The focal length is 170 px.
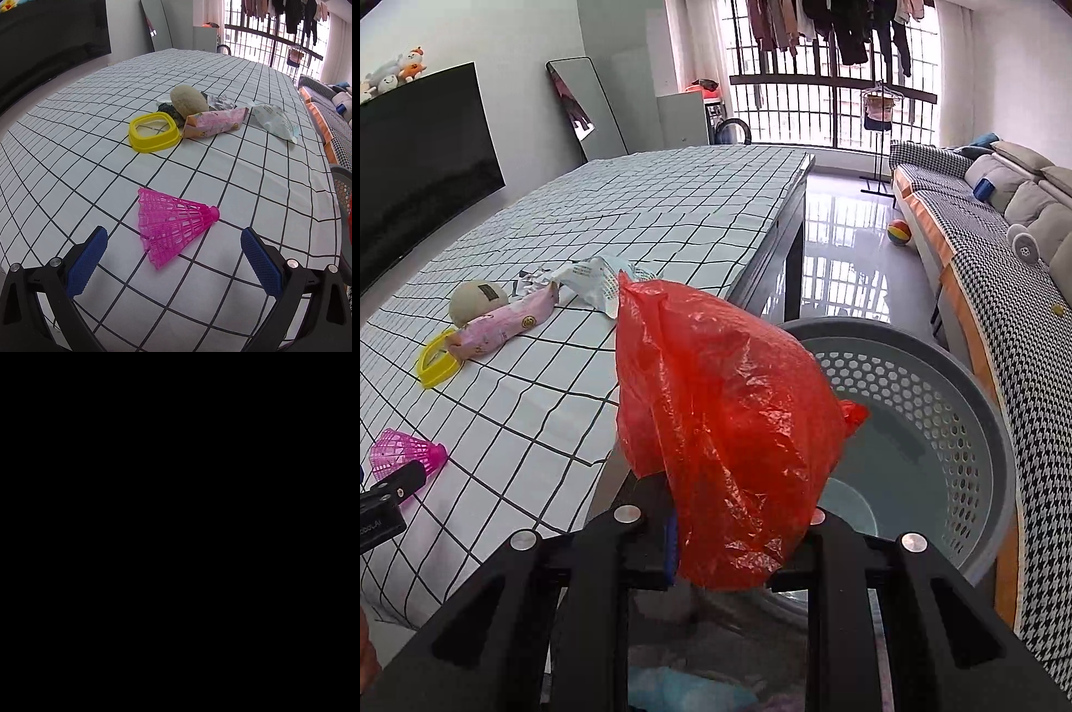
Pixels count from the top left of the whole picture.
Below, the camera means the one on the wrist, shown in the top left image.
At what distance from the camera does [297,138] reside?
9.55 inches

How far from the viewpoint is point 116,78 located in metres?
0.457

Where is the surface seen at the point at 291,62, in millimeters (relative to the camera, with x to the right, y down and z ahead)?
(2253, -2249, 2060)

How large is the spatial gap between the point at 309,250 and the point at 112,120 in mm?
352

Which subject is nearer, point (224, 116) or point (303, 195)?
point (303, 195)

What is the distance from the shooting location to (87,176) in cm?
19.0

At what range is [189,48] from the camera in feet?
6.039

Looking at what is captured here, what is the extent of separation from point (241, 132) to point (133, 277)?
0.246 m

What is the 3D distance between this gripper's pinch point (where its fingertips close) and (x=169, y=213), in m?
0.011

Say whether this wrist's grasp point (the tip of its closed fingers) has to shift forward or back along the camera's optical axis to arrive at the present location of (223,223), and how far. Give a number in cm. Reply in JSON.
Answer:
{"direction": "forward", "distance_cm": 2.2}

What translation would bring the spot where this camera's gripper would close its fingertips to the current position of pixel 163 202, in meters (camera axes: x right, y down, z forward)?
(-0.008, -0.018, 0.002)

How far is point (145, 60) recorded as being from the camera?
2.103 feet

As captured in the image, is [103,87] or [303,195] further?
[103,87]

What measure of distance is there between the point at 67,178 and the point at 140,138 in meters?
0.113

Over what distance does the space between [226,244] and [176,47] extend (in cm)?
258.5

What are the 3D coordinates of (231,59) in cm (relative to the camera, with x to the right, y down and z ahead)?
(30.2, -64.1, 71.1)

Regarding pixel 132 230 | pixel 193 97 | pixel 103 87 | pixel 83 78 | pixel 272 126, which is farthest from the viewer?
pixel 83 78

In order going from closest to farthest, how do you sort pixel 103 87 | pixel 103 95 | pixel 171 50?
pixel 103 95 < pixel 103 87 < pixel 171 50

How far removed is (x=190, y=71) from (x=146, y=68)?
176 mm

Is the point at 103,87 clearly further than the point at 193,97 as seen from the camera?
Yes

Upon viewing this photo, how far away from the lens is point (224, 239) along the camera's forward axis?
0.461 ft

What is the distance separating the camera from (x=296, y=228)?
0.140 metres

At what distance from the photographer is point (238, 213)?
0.517ft

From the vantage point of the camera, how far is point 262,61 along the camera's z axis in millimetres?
2721

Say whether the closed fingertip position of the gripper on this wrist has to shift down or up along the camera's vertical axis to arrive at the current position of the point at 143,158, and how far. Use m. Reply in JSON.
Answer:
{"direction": "up", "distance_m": 0.061}

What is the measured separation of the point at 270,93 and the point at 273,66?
3.751m

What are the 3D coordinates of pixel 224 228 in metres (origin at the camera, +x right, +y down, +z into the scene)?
(0.047, 0.049, 0.148)
